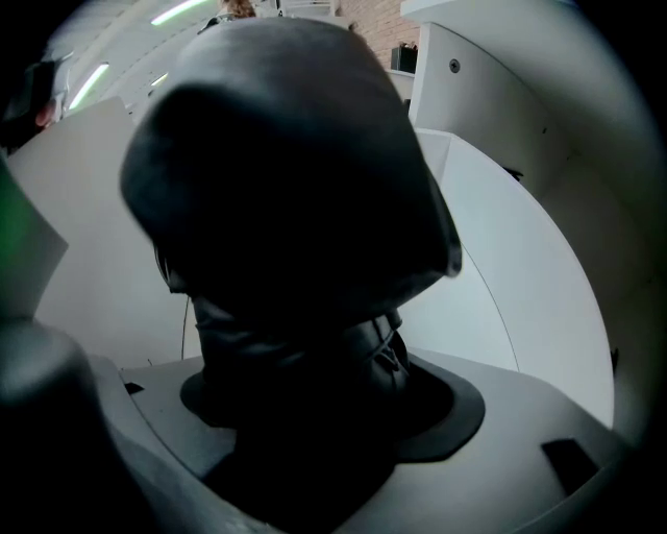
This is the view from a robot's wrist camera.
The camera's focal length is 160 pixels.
**Question:** Depth estimate for the spot at (190, 340), please. Answer in m. A rough figure will do.
**Answer:** 0.11 m

**Question:** Depth estimate for the spot at (472, 208), please. Answer in m. A rough figure will do.
**Answer:** 0.12 m

**Question:** Depth estimate for the spot at (465, 273), please. Answer in m. A rough figure will do.
**Answer:** 0.12 m

**Question:** What is the direct line distance between the spot at (465, 273) and the spot at (472, 208), in m? A rough figure will do.
**Answer:** 0.06 m

